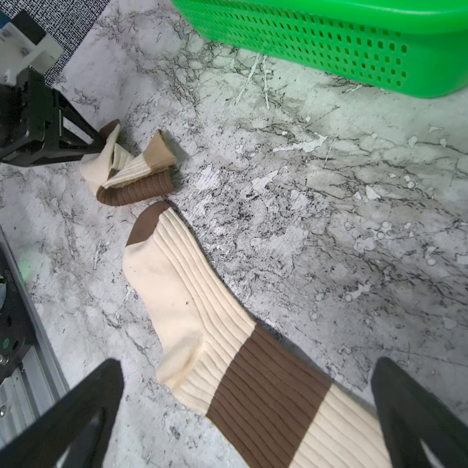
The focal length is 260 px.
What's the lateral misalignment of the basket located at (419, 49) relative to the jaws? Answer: From here, 10.1cm right.
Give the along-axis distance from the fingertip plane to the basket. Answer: Looks like 12.1cm.
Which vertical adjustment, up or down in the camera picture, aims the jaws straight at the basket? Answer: Should be up.
